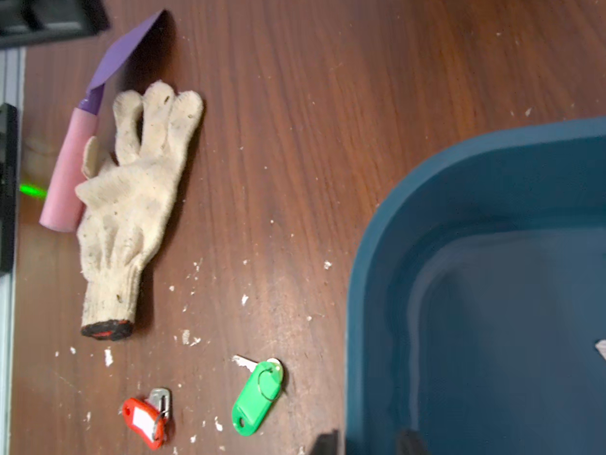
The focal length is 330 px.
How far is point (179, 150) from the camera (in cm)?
25.6
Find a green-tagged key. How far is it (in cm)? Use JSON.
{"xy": [259, 395], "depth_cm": 20.2}
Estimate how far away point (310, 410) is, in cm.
19.3
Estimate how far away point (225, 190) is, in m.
0.242
